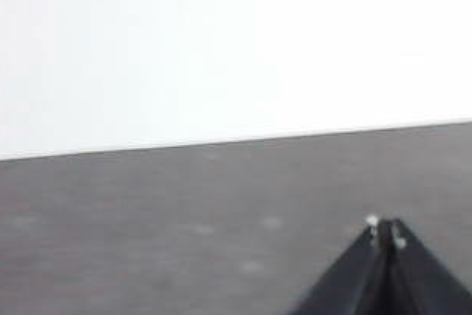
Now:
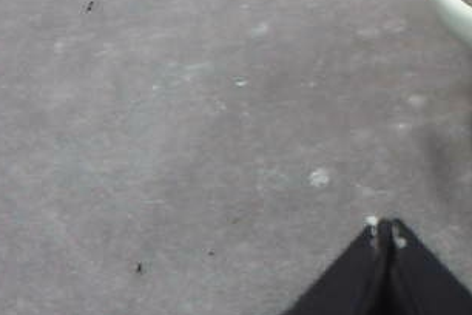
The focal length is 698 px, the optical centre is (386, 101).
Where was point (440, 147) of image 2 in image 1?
out of view
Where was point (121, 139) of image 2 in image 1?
out of view
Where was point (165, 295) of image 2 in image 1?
out of view
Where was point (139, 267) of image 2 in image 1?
out of view
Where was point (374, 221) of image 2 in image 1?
on the gripper
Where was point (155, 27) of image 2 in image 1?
[210, 309]
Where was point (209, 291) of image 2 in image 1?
out of view
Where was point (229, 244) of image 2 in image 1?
out of view
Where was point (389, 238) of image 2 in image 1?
on the gripper
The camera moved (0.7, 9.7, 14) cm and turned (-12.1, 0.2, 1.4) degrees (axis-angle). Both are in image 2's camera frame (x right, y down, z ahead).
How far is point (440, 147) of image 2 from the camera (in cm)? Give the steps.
Same point in image 1: out of view, so can't triangulate
Estimated depth ≈ 33.6 cm
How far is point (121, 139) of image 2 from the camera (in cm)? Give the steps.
Same point in image 1: out of view, so can't triangulate
Estimated depth ≈ 35.1 cm
